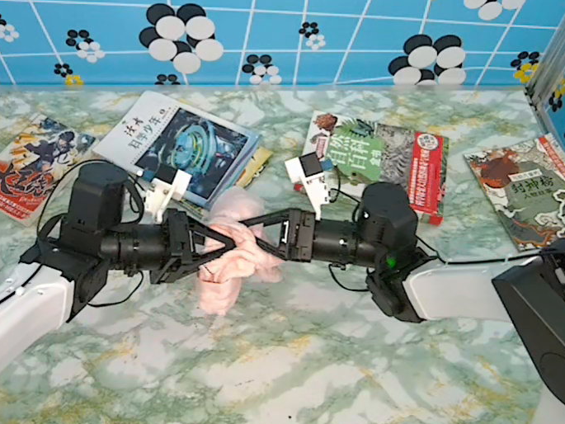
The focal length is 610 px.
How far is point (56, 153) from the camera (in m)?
1.101
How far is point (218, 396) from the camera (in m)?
0.853
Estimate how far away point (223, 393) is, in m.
0.856
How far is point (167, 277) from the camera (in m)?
0.758
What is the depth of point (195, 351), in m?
0.893
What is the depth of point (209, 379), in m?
0.867
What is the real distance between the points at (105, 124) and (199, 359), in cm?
48.6
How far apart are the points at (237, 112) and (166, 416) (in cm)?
57.1
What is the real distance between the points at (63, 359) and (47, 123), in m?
0.451
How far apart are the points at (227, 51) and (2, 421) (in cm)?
74.6
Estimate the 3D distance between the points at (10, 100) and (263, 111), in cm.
50.3
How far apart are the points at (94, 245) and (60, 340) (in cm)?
30.1
